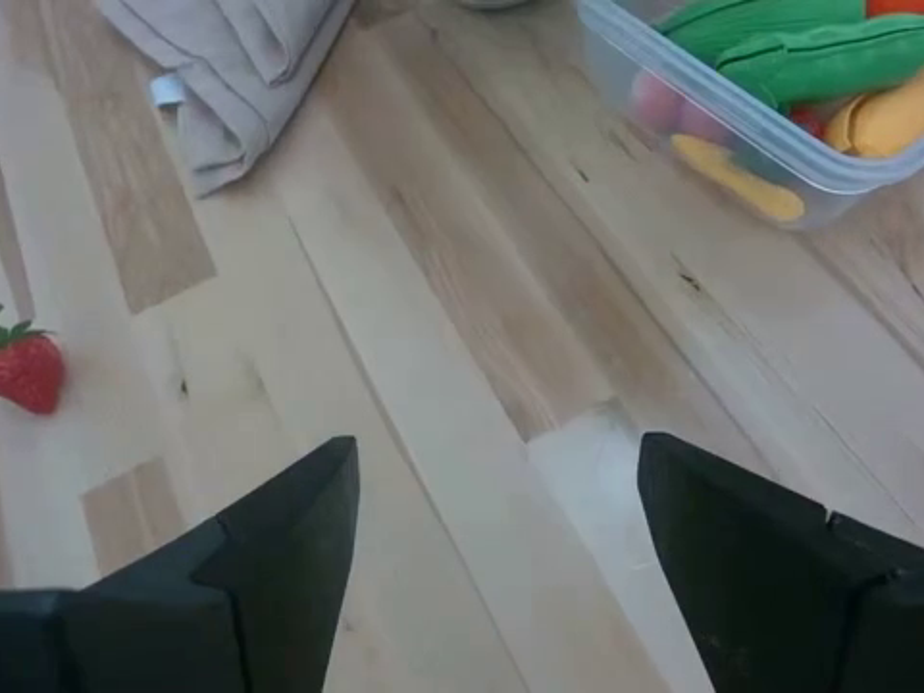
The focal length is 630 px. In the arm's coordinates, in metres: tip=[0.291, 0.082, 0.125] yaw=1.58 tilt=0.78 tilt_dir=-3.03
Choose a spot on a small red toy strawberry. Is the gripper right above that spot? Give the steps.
Small red toy strawberry: pixel (18, 357)
Going straight down, the gripper lands at: (507, 547)
Offset right in the picture ≈ -0.208 m
Offset up in the picture ≈ 0.078 m
Picture right, in the arm's axes = (cos(yaw), sin(yaw)) = (cos(1.58), sin(1.58)) = (-0.009, 1.000)
Picture up, in the arm's axes = (-sin(yaw), cos(yaw)) = (-1.000, -0.009)
Move = offset right × picture right + offset up × picture up = -0.208 × (-0.009, 1.000) + 0.078 × (-1.000, -0.009) = (-0.076, -0.209) m
Goal = tip + move = (0.291, 0.082) + (-0.076, -0.209) = (0.215, -0.127) m
Distance to move = √((-0.076)² + (-0.209)²) = 0.222 m
Lined up (within 0.02 m)? 0.222 ≥ 0.02, so no
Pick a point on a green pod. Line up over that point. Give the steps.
Green pod: pixel (826, 64)
Going straight down, the gripper lands at: (507, 547)
Offset right in the picture ≈ 0.142 m
Offset up in the picture ≈ 0.188 m
Picture right, in the arm's axes = (cos(yaw), sin(yaw)) = (cos(1.58), sin(1.58)) = (-0.009, 1.000)
Picture up, in the arm's axes = (-sin(yaw), cos(yaw)) = (-1.000, -0.009)
Move = offset right × picture right + offset up × picture up = 0.142 × (-0.009, 1.000) + 0.188 × (-1.000, -0.009) = (-0.189, 0.140) m
Goal = tip + move = (0.291, 0.082) + (-0.189, 0.140) = (0.102, 0.222) m
Distance to move = √((-0.189)² + 0.140²) = 0.235 m
Lined up before moving (within 0.02 m)? 0.235 ≥ 0.02, so no
